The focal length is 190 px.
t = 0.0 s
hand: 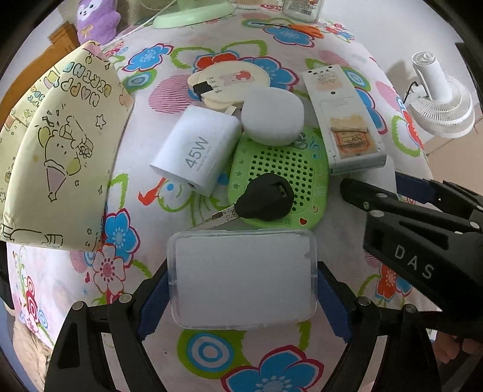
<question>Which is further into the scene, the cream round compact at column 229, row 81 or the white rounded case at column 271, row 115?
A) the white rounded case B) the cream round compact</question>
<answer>B</answer>
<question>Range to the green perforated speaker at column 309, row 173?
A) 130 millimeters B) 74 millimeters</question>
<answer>A</answer>
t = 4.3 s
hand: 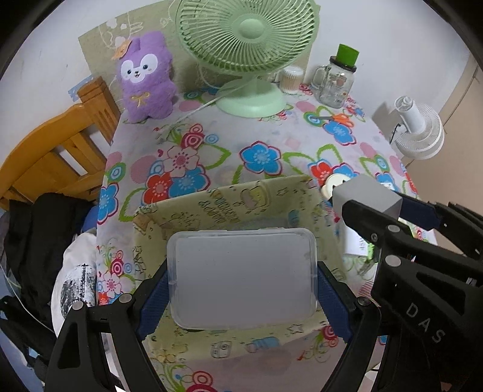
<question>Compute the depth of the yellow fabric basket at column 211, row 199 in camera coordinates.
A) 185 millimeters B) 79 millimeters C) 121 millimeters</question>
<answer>A</answer>
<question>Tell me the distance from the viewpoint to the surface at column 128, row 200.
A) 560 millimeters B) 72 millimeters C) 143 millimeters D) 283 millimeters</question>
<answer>D</answer>
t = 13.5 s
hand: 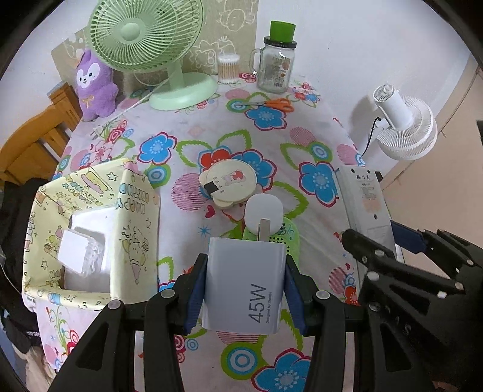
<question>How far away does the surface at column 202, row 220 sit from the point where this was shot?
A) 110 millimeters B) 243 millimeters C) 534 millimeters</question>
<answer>B</answer>
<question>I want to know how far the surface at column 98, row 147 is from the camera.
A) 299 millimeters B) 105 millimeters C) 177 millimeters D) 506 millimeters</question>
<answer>A</answer>
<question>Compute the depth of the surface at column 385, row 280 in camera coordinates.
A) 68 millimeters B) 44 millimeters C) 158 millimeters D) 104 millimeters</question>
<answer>A</answer>
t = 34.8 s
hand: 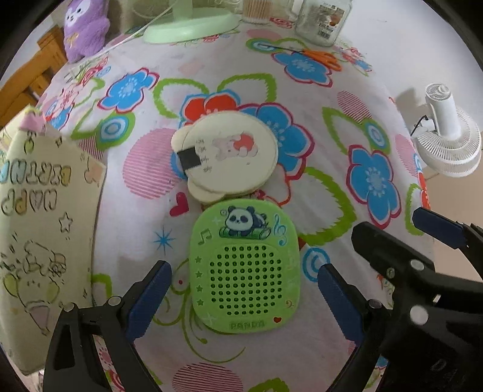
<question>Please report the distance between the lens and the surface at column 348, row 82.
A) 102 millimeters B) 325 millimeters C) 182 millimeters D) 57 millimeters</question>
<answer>C</answer>
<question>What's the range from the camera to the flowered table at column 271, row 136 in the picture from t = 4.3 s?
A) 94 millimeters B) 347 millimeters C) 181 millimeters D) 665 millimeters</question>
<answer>B</answer>
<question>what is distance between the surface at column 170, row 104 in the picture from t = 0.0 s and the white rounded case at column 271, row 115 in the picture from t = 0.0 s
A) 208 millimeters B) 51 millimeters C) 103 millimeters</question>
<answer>C</answer>
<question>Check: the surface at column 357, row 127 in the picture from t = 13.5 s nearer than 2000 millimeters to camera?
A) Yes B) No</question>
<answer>A</answer>
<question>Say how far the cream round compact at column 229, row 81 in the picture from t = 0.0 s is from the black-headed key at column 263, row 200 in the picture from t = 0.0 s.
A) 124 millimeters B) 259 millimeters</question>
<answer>A</answer>
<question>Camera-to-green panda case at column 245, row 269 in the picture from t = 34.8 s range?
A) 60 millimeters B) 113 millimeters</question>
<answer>B</answer>
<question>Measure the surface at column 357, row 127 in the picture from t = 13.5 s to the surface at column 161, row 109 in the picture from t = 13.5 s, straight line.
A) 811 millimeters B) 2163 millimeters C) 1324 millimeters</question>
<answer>A</answer>
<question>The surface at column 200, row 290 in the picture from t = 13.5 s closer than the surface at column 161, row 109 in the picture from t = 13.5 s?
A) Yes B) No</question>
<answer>A</answer>
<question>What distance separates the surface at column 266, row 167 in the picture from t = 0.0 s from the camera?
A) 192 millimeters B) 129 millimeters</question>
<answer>B</answer>
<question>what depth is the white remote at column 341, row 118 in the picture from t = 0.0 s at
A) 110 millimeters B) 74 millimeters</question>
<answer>A</answer>
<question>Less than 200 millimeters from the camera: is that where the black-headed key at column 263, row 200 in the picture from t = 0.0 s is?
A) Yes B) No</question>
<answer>A</answer>
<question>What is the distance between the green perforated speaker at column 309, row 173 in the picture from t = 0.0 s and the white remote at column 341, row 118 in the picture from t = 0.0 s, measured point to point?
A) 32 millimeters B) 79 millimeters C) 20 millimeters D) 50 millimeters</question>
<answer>D</answer>
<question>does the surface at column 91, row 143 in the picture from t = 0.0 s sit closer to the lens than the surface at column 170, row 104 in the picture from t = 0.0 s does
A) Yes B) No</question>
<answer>A</answer>
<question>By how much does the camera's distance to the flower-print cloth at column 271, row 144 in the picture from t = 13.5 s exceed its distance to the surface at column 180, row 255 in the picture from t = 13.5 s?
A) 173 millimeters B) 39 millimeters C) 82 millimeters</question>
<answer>C</answer>
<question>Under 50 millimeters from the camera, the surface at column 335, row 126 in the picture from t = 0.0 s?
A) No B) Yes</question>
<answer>A</answer>
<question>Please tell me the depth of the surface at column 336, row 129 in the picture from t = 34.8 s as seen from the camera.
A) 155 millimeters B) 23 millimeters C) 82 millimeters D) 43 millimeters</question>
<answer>A</answer>
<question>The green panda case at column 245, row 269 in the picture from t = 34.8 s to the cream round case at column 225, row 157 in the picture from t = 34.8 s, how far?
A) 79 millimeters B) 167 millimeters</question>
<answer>A</answer>
